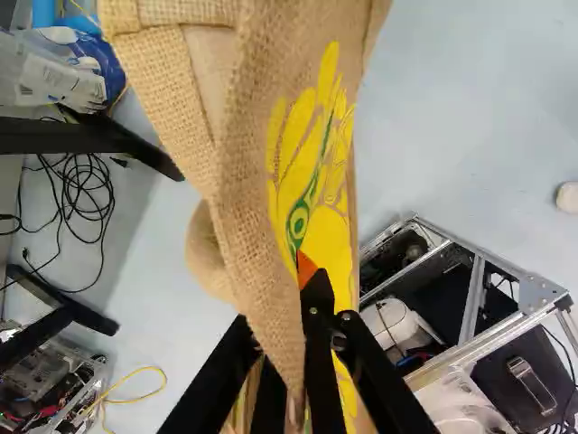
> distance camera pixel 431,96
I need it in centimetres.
Roughly 71.4 cm.
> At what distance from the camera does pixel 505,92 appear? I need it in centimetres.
Roughly 69.2 cm.
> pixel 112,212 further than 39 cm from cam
Yes.
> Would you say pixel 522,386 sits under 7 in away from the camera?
No.
